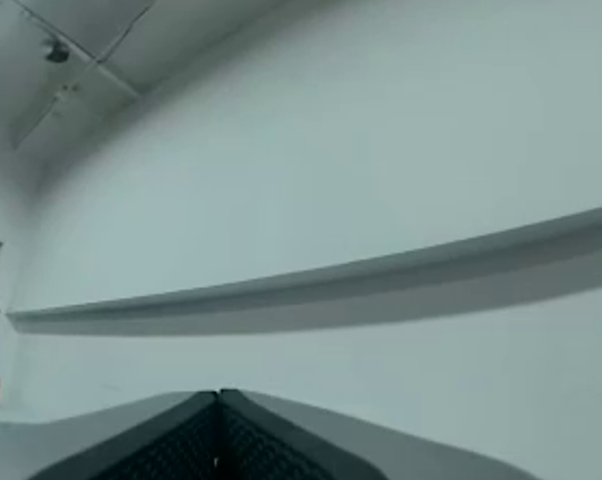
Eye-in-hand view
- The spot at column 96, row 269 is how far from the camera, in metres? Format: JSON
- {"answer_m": 1.534}
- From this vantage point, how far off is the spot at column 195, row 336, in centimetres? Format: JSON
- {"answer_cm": 126.7}
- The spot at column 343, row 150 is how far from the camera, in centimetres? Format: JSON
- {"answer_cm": 109.3}
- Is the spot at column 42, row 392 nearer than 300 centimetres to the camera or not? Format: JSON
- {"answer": true}
